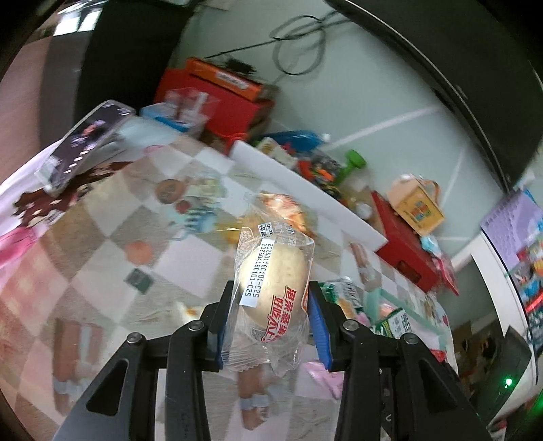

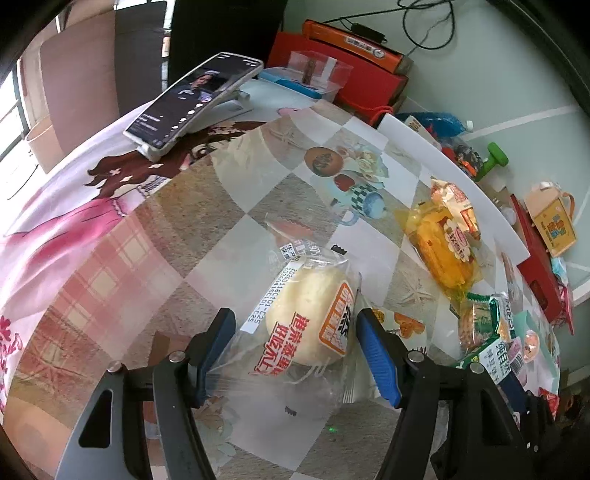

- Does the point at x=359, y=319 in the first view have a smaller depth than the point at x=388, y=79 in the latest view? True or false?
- True.
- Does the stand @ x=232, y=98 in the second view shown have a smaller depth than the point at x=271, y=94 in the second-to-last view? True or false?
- True.
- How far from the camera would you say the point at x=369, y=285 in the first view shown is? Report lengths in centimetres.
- 36.0 centimeters.
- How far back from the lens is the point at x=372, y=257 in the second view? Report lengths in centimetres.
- 18.3 centimeters.
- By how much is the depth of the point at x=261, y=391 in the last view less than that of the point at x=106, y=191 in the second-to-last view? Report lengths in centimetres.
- 6.1 centimeters.
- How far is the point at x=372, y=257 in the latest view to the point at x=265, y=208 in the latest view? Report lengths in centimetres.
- 9.7 centimeters.
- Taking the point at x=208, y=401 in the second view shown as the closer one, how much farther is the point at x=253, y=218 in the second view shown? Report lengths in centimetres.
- 6.2 centimeters.
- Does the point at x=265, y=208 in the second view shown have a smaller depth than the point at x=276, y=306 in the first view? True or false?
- False.
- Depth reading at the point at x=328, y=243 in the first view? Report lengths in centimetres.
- 36.5 centimeters.
